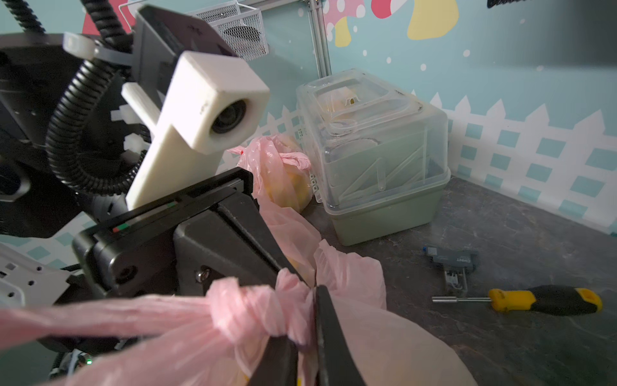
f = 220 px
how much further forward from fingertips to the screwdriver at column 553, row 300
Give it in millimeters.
Around 126 millimeters.
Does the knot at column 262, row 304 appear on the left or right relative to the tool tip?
Left.
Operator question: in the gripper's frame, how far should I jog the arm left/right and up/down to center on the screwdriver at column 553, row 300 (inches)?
12.5 inches to the right, then 6.1 inches down.
